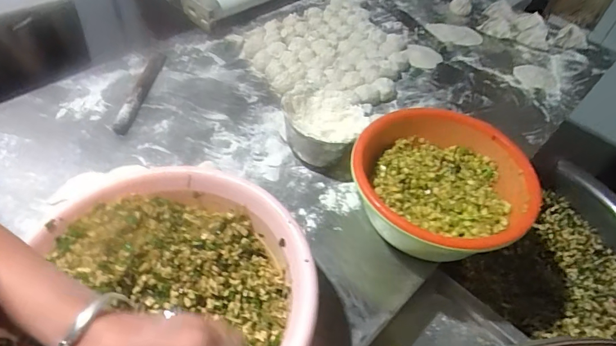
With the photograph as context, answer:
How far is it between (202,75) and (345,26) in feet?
1.209

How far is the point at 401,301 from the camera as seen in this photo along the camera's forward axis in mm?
577

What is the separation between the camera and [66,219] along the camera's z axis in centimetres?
49.9

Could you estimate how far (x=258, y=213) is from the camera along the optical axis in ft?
1.769

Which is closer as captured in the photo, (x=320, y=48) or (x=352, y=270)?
(x=352, y=270)

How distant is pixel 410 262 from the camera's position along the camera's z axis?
62.7 centimetres

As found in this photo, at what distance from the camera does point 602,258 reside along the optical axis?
2.686ft

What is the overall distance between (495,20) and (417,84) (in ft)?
1.213

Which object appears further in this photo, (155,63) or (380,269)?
(155,63)

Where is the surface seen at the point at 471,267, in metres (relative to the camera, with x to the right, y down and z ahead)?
(0.309, 0.179, 0.759)

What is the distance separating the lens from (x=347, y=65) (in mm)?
906

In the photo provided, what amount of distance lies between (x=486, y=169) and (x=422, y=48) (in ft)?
1.469

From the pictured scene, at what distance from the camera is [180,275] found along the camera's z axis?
51.3 cm

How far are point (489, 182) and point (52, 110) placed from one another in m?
0.821

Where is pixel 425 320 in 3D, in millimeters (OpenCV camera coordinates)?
(189, 237, 644)

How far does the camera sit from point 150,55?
936mm

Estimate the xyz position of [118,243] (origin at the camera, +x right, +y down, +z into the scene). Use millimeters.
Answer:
(-237, 88, 502)

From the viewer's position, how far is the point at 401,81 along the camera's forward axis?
92.2 centimetres

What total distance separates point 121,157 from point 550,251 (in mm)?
853

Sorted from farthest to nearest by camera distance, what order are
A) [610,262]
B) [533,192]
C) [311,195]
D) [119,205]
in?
[610,262], [311,195], [533,192], [119,205]

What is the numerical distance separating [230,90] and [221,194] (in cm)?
37.7

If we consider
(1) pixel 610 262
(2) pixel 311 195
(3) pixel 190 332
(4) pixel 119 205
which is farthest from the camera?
(1) pixel 610 262

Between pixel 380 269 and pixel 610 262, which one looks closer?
pixel 380 269
